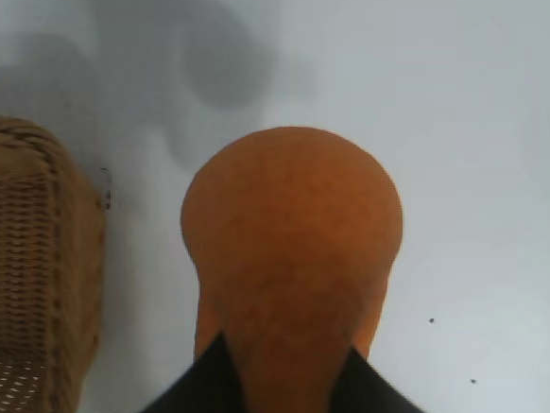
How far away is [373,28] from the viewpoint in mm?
287

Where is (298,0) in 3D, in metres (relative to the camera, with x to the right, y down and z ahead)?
(0.014, -0.124, 0.292)

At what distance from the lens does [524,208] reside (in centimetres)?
28.3

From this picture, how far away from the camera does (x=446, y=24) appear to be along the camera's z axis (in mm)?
281

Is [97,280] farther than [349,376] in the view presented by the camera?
Yes

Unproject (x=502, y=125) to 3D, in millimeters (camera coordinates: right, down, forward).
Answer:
(131, -47, 281)

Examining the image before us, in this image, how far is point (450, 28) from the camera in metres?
0.281

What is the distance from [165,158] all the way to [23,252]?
0.115m

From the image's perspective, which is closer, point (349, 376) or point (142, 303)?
point (349, 376)

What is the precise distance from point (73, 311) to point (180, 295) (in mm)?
83

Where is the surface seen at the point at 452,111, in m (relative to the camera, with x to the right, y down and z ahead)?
(0.104, -0.055, 0.284)

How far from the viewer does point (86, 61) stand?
0.314 metres

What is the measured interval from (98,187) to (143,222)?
0.120 ft

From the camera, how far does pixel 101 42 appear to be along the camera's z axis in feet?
1.022

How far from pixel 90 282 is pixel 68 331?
0.114 ft

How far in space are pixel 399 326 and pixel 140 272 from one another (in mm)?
168

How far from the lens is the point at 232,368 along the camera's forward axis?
84 millimetres

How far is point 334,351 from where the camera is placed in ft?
0.297

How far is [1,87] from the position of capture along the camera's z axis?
321 millimetres

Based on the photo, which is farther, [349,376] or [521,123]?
[521,123]

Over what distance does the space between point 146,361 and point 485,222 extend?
0.756 ft
